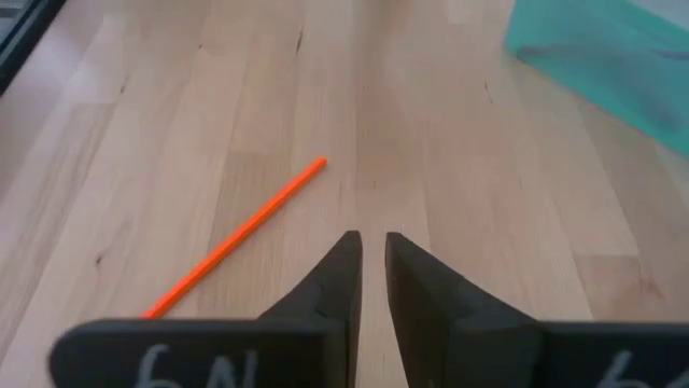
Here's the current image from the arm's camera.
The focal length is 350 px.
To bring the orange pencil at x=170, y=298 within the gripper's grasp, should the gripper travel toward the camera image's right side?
no

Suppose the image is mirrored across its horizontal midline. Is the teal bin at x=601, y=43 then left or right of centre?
right

